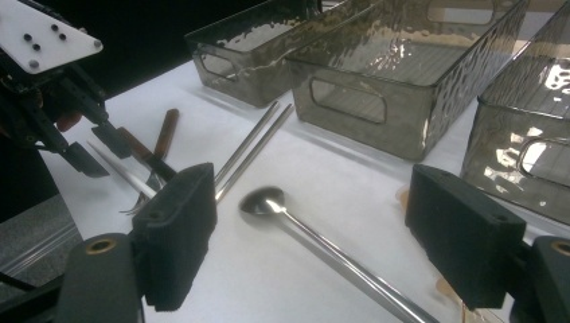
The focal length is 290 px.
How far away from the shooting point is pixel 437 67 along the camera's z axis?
37.9cm

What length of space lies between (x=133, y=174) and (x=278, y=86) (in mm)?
206

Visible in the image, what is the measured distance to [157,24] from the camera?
0.856 meters

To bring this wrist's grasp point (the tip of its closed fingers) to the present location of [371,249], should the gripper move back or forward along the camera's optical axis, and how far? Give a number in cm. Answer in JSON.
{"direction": "forward", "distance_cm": 9.6}

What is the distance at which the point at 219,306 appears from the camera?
0.196 metres

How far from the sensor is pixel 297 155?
300mm

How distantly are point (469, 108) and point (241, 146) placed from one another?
9.74 inches

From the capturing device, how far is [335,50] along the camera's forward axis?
1.165 feet

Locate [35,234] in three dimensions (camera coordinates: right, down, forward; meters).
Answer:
(-1.045, 0.306, 1.216)

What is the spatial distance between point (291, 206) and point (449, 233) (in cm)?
17.8

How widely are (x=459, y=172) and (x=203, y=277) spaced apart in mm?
223

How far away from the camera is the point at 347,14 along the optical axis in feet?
1.399

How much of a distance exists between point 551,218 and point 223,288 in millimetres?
229

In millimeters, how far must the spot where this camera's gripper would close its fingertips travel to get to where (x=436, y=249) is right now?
49

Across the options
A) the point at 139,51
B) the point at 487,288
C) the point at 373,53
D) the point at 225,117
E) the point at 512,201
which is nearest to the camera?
the point at 487,288

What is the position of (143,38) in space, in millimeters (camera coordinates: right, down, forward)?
(-412, -359, 846)

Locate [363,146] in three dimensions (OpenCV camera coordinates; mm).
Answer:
(79, -16, 292)

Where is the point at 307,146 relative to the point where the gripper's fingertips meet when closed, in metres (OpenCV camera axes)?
(0.015, -0.023, 0.196)

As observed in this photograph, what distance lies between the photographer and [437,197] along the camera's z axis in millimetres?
83

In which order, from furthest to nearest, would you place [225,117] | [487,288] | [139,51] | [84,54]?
[139,51]
[225,117]
[84,54]
[487,288]

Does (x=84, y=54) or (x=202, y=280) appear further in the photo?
(x=84, y=54)

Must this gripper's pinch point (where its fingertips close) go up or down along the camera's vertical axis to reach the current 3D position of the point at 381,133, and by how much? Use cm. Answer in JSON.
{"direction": "up", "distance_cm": 3.2}

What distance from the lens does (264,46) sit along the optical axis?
0.344 meters

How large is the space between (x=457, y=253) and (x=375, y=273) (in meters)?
0.130

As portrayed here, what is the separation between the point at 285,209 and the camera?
0.796 ft

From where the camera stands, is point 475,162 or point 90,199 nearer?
point 475,162

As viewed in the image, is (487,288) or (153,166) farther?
(153,166)
